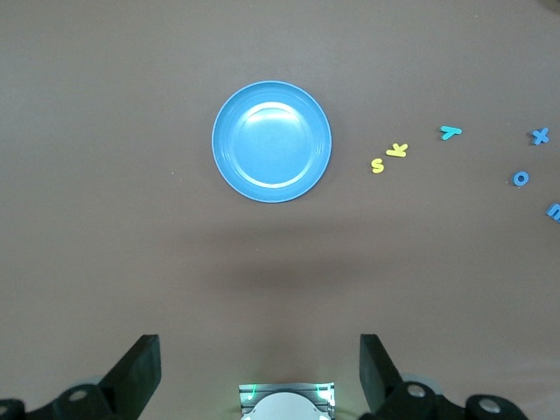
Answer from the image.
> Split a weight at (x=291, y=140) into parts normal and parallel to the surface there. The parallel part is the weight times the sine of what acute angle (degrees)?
approx. 1°
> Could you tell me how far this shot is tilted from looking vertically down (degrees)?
approx. 12°
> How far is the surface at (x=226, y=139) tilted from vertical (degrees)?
approx. 69°
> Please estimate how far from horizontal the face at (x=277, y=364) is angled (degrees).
approx. 0°
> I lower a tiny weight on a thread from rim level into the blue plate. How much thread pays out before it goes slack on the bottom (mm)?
approx. 16 mm
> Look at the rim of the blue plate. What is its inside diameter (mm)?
approx. 186 mm
